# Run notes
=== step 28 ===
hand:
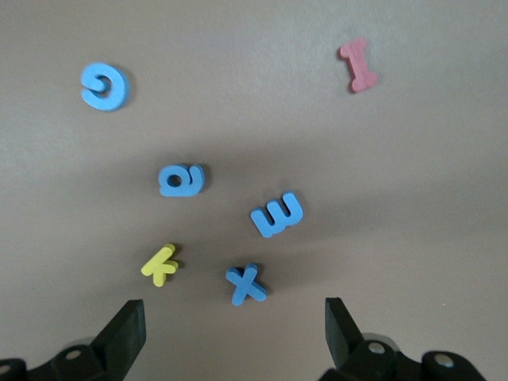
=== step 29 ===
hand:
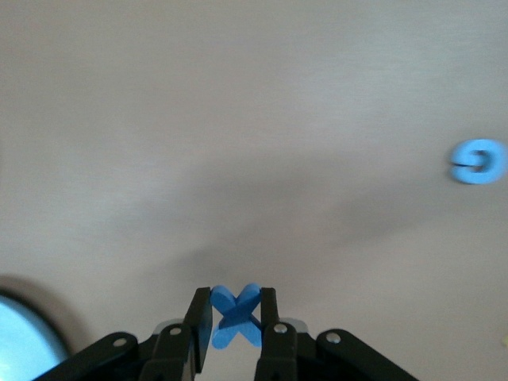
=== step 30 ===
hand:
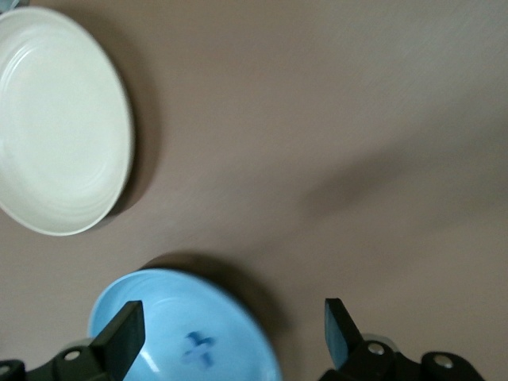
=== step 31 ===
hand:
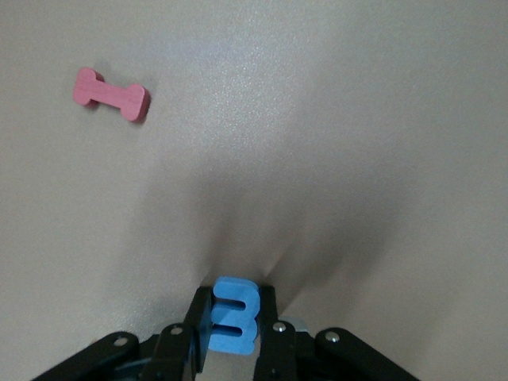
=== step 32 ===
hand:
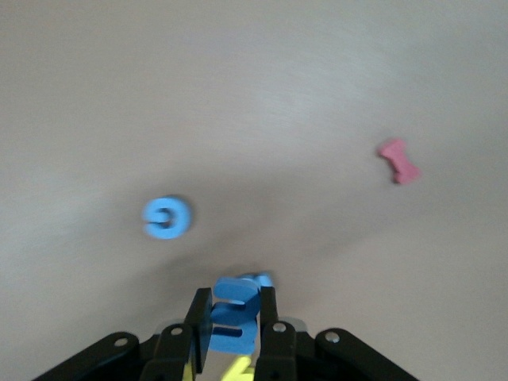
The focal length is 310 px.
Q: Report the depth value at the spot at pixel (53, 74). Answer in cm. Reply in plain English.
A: The spot at pixel (53, 74) sits about 21.2 centimeters away.
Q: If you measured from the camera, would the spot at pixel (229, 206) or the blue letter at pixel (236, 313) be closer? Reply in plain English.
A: I'd say the blue letter at pixel (236, 313).
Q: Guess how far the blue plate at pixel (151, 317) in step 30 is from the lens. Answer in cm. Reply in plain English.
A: 30.6 centimeters.
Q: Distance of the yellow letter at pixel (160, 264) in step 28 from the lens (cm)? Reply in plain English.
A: It's 25.0 centimeters away.
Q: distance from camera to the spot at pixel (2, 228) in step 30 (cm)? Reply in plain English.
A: About 35.8 centimeters.
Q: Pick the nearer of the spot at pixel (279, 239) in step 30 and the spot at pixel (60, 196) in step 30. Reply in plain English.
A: The spot at pixel (279, 239) in step 30 sits closer.
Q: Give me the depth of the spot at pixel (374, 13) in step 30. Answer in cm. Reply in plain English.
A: The depth is 20.2 centimeters.
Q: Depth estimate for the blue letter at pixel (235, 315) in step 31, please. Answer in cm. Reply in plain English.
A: Roughly 15.1 centimeters from the viewpoint.
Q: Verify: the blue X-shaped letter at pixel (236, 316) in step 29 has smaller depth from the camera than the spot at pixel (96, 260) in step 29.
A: Yes
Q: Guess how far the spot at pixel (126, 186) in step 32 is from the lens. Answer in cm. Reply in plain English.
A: Roughly 22.4 centimeters.
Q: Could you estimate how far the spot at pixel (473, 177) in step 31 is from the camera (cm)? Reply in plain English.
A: Around 15.2 centimeters.
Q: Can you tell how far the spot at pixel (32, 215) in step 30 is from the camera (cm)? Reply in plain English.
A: That's 30.8 centimeters.
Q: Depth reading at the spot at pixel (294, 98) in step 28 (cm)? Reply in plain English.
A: It's 21.7 centimeters away.
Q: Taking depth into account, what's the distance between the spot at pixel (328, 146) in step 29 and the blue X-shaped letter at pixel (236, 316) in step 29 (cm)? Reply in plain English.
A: ~14.6 centimeters
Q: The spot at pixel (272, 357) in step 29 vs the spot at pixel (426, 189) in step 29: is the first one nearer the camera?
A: Yes
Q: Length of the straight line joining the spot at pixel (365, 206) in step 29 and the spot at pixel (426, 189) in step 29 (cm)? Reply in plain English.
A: Around 4.6 centimeters.
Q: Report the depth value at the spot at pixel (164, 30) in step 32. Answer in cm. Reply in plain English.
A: It's about 20.8 centimeters away.
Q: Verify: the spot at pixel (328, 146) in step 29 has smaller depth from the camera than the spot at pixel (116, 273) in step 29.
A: Yes
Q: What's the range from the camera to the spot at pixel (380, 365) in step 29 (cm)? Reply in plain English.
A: Approximately 9.4 centimeters.
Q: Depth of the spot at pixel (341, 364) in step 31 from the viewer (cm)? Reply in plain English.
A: I'd say 9.8 centimeters.
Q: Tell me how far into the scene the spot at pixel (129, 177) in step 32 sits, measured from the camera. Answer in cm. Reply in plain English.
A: 22.3 centimeters or so.
